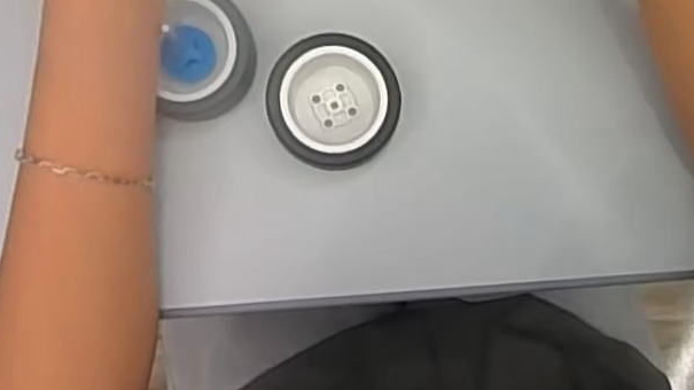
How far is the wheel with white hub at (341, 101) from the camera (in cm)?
35.4
